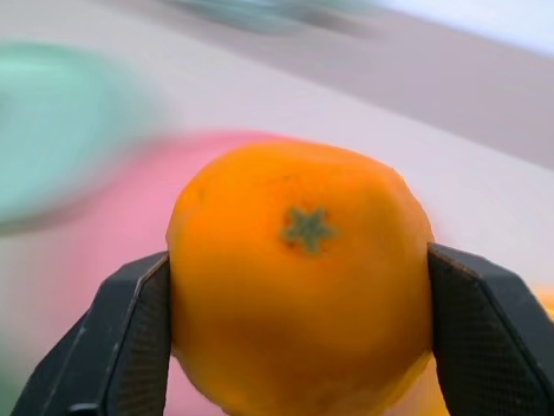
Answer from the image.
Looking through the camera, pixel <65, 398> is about six centimetres away.
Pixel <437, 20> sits fifty-two centimetres from the camera.
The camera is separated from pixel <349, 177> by nine centimetres.
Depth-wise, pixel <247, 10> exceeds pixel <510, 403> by forty centimetres.
